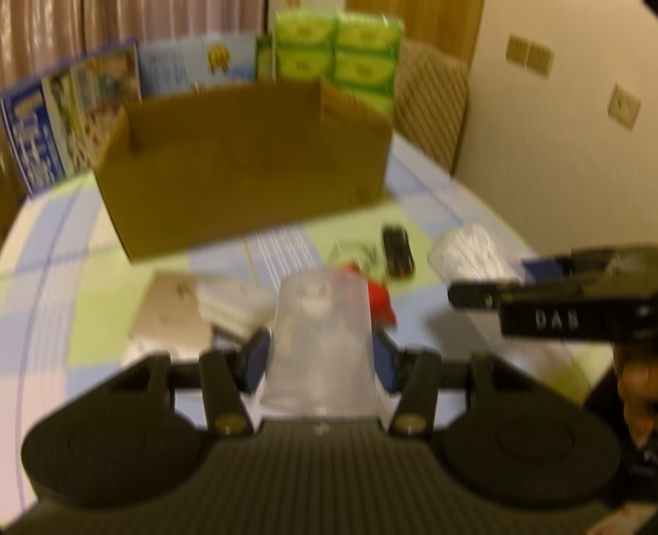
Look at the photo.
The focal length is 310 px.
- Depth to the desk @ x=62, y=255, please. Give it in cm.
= 30.6
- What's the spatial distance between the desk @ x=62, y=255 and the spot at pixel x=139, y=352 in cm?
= 22.8
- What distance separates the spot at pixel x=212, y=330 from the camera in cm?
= 25.9
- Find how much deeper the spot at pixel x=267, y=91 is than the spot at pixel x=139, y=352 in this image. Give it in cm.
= 20.8
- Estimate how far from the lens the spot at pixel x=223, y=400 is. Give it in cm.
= 6.9
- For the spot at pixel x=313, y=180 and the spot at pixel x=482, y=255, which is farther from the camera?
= spot at pixel x=313, y=180
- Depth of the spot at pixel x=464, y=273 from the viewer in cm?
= 20.1
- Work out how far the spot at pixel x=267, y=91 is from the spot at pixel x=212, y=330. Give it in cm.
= 37.6
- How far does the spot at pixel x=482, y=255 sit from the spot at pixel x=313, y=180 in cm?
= 20.9
